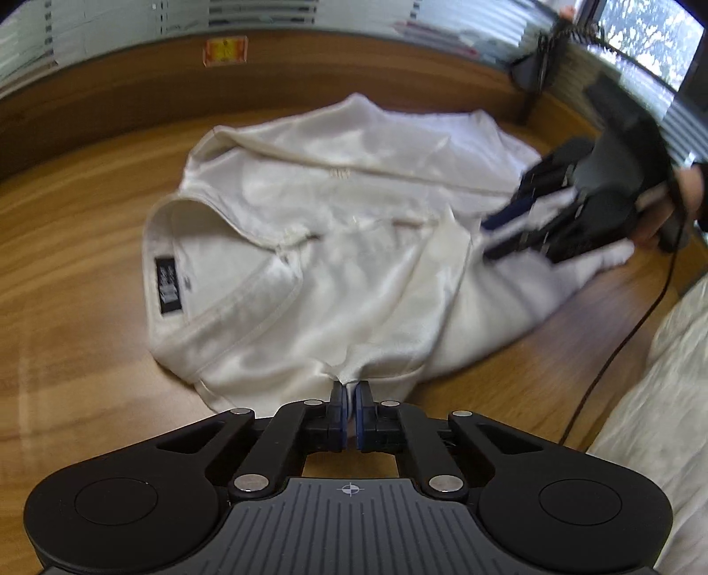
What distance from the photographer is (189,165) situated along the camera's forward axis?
310 mm

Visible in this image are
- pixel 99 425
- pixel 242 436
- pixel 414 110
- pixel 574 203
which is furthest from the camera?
pixel 414 110

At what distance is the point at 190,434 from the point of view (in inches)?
2.98

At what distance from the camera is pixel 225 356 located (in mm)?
198

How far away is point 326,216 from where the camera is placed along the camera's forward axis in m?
0.307

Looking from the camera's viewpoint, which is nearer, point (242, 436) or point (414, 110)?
point (242, 436)

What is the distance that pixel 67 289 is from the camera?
0.209 meters

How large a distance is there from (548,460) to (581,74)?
88.0 centimetres

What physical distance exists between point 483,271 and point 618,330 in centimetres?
21.8

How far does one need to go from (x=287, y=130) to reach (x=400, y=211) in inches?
7.33

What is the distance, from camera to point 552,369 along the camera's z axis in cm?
26.8

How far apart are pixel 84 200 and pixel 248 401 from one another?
0.986ft

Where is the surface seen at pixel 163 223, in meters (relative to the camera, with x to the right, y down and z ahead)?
(-0.161, -0.072, 0.246)

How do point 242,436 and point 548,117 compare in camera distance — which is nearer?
point 242,436

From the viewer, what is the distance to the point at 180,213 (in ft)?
0.826

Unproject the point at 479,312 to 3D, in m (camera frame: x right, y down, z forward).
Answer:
(0.107, 0.004, 0.273)

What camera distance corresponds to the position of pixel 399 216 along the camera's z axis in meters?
0.327
